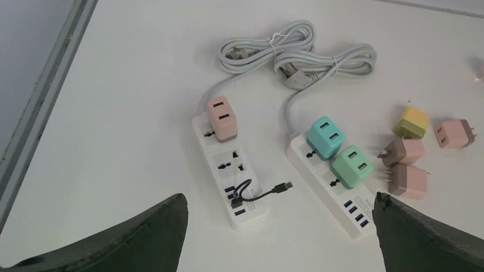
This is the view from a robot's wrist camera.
### Which side of the yellow plug located at (412, 124) is its near side to the gripper, right or left, as the camera sees it? Return JSON.
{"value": "left"}

### Suppose the teal plug located at (351, 166) gets nudged to the right in the picture; would it end up more centred? Return JSON.
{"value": "no"}

### Would lifting the yellow plug located at (412, 124) straight up in the picture leave it on the left side of the image? Return JSON.
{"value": "no"}

